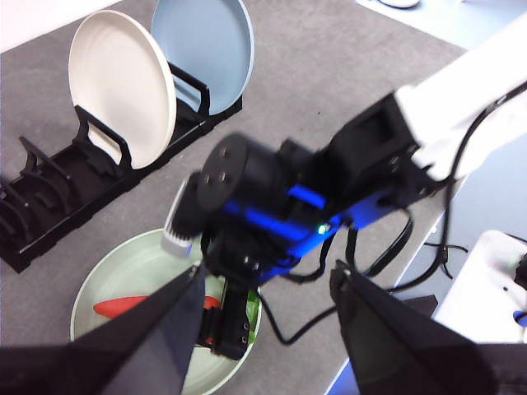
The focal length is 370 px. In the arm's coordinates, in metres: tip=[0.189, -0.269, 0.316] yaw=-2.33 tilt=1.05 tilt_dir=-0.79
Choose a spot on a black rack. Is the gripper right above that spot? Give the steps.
Black rack: pixel (49, 223)
Where the gripper would land: below the picture
Gap right in the picture ~ -0.265 m
Gap up in the picture ~ 0.215 m
Picture right, in the arm's axes = (cos(yaw), sin(yaw)) = (cos(-2.33), sin(-2.33)) = (-0.688, -0.725)
Picture up, in the arm's axes = (-sin(yaw), cos(yaw)) = (0.725, -0.688)
Move = gap right * picture right + gap up * picture up = -0.265 * (-0.688, -0.725) + 0.215 * (0.725, -0.688) = (0.338, 0.044) m
Target = tip + move = (0.189, -0.269) + (0.338, 0.044) = (0.527, -0.225) m
Length of the move = sqrt(0.338**2 + 0.044**2) = 0.341 m
Lined up (within 0.02 m)? 0.341 >= 0.02, so no
